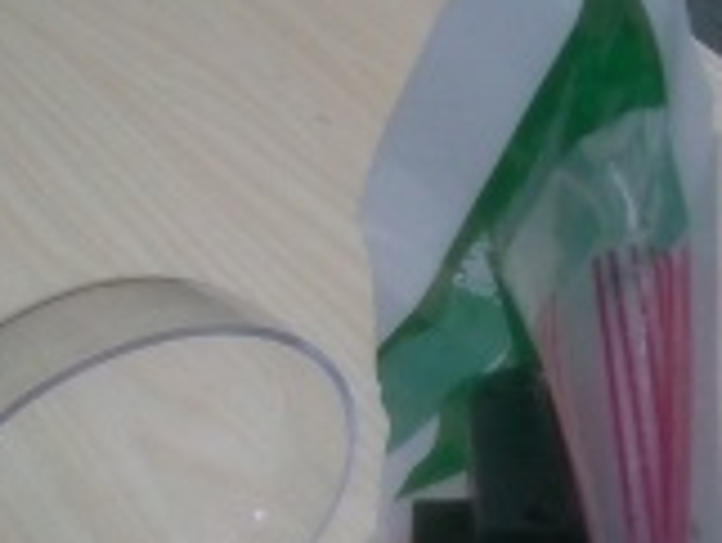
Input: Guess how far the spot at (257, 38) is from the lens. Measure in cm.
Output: 46.6 cm
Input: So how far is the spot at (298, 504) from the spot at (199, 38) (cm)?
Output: 32.3 cm
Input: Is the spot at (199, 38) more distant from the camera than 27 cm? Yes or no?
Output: Yes
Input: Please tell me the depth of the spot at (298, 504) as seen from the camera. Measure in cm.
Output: 18.1 cm
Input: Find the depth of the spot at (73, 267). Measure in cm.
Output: 37.1 cm
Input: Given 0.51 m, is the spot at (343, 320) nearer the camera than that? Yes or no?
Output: Yes
